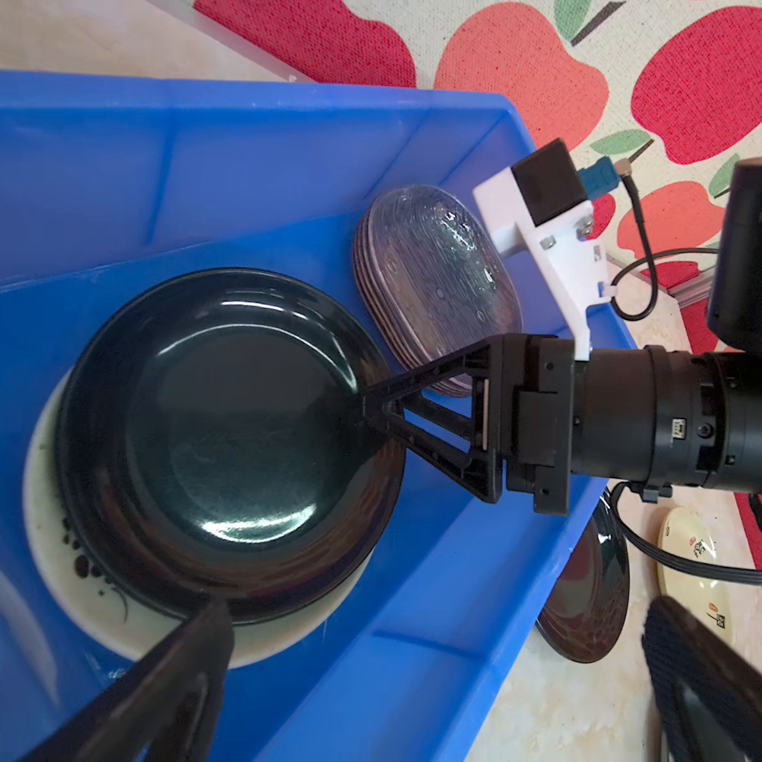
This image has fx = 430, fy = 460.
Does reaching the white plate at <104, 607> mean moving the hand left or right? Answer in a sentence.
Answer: In the photo, the white plate at <104, 607> is found to the left of the gripper.
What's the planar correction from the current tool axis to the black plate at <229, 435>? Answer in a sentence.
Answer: To center the black plate at <229, 435> on the tool axis, the gripper moves 9.5 centimeters left and 2.4 centimeters down.
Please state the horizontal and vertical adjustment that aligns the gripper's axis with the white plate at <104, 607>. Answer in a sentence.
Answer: The in-plane displacement from the gripper axis to the white plate at <104, 607> amounts to 11.9 centimeters left and 5.1 centimeters down.
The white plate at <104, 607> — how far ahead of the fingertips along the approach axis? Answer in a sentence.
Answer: The remaining forward travel before the fingers are even with the white plate at <104, 607> is 4.1 centimeters.
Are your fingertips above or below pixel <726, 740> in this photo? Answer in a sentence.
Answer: The fingertips appear above pixel <726, 740> in the photo.
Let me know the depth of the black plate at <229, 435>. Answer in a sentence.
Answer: The black plate at <229, 435> lies at roughly 19.5 centimeters from the camera.
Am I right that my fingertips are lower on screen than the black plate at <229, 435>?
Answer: Yes.
